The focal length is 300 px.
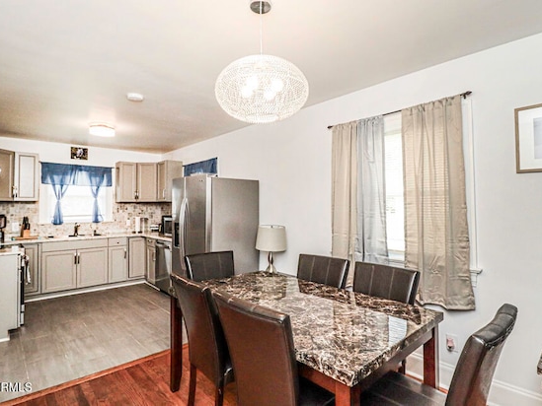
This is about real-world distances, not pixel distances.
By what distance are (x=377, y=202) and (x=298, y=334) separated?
1657mm

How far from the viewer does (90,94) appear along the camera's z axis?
2838mm

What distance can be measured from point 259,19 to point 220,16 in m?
0.23

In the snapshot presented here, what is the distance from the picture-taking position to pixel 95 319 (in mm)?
3582

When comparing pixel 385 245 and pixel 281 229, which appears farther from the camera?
pixel 281 229

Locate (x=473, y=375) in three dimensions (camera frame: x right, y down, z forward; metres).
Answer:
(0.68, 0.58, 1.04)

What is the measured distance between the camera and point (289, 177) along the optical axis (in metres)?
3.50

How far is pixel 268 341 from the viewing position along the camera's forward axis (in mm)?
1197

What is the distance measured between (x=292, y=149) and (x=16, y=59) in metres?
2.55

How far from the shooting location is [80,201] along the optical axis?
517 cm

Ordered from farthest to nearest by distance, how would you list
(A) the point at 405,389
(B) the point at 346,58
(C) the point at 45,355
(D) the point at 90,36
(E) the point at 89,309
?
(E) the point at 89,309 > (C) the point at 45,355 > (B) the point at 346,58 > (D) the point at 90,36 > (A) the point at 405,389

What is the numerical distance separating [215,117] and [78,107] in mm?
1498

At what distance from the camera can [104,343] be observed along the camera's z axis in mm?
2971

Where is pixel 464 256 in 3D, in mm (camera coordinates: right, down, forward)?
(1390, 388, 2220)

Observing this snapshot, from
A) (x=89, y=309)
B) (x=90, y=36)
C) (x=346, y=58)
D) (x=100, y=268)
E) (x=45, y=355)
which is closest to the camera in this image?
(x=90, y=36)

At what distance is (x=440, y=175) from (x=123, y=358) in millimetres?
3117

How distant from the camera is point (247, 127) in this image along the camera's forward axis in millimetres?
4057

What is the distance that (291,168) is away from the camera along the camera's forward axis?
137 inches

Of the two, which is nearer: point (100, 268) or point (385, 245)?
point (385, 245)

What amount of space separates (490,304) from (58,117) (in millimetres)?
4662

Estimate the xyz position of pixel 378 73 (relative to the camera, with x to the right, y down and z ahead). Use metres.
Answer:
(0.89, -1.08, 2.54)

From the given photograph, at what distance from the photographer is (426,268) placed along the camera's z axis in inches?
94.1
